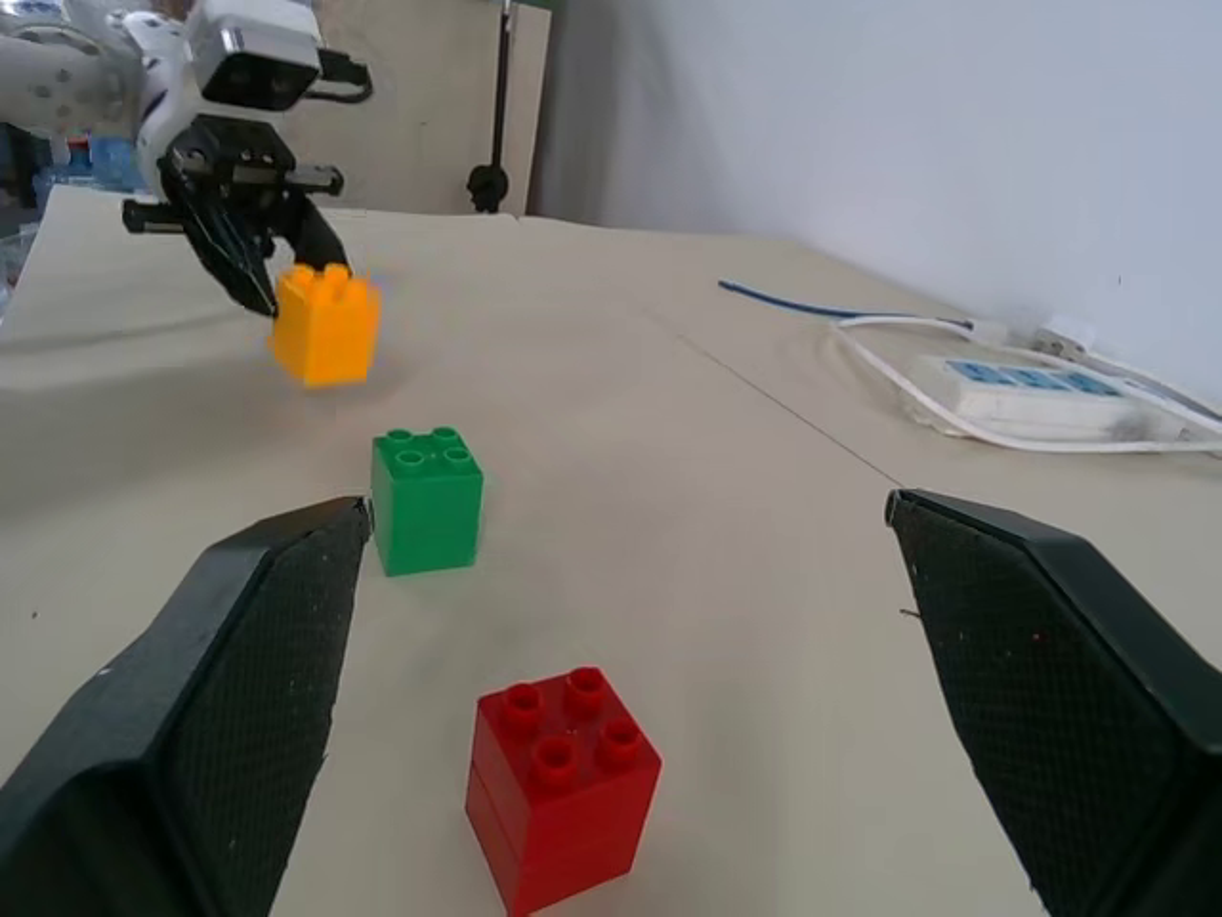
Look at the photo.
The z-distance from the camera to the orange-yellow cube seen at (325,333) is 31.8 cm.
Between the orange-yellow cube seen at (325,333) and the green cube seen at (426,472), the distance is 10.5 cm.
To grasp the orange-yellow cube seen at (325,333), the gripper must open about 4.2 cm.
